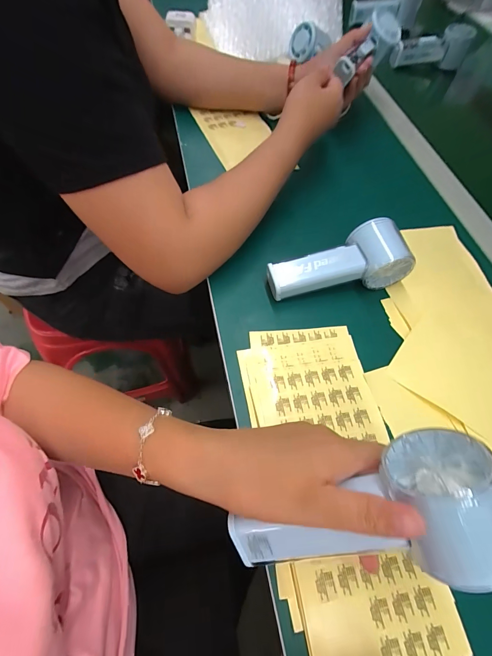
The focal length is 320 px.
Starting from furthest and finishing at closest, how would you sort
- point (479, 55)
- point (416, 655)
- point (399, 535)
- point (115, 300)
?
point (479, 55) → point (115, 300) → point (416, 655) → point (399, 535)

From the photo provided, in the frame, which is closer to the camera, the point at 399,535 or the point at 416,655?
the point at 399,535

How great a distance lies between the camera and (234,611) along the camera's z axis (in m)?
0.387

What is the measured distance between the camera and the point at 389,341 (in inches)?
13.09

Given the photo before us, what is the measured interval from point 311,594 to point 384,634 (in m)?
0.054

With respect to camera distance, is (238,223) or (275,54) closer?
(238,223)

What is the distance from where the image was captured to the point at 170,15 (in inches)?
25.60

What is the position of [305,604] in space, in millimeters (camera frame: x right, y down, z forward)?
(42, 196, 225)

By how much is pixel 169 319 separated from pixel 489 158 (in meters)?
0.759

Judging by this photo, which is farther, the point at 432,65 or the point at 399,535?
the point at 432,65

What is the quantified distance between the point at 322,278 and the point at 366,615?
0.916 feet

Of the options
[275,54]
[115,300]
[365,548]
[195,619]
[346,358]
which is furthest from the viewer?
[275,54]

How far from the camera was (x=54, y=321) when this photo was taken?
0.547 metres

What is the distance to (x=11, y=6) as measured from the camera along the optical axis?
10.18 inches

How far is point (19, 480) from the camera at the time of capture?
0.611ft

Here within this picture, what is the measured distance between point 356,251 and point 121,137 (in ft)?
0.898

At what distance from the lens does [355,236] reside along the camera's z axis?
1.142ft

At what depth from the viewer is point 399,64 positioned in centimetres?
63.2

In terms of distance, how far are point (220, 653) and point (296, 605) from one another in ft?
0.707

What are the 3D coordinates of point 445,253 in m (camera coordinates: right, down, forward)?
(0.241, -0.090, 0.383)

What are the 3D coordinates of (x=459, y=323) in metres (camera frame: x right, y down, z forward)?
(0.226, -0.004, 0.335)

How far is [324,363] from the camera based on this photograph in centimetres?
31.4

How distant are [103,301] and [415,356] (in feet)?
1.502
